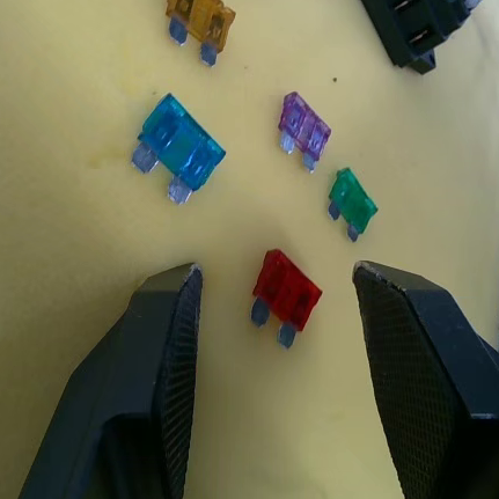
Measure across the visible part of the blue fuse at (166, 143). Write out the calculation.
True size ≈ 1.9 cm
Opposite edges: (145, 122), (205, 182)
Apparent size = √((205 - 145)² + (182 - 122)²) = 85 px
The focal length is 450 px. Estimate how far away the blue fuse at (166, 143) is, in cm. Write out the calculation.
Depth = focal length × true size / apparent size = 450 × 1.9 / 85 = 10.1 cm
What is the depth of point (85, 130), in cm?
9.1
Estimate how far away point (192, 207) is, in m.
0.105
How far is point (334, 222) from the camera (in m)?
0.143
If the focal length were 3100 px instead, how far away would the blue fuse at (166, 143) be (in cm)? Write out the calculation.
Depth = focal length × true size / apparent size = 3100 × 1.9 / 85 = 69.3 cm
